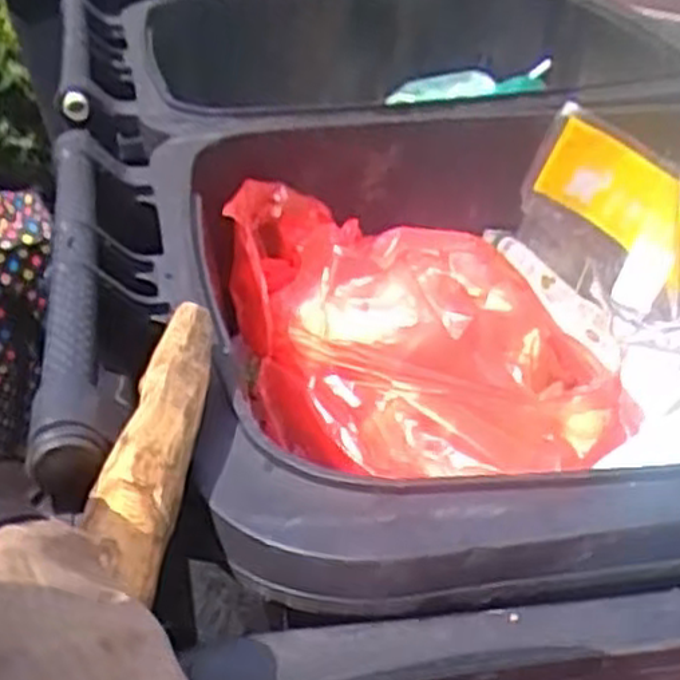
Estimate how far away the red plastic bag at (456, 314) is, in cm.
73.3
